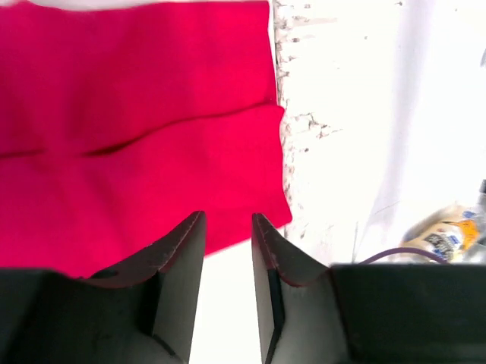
[INFO] the red cloth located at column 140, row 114 depth: 0.219 m
[INFO] the red cloth lateral side relative to the gripper: left
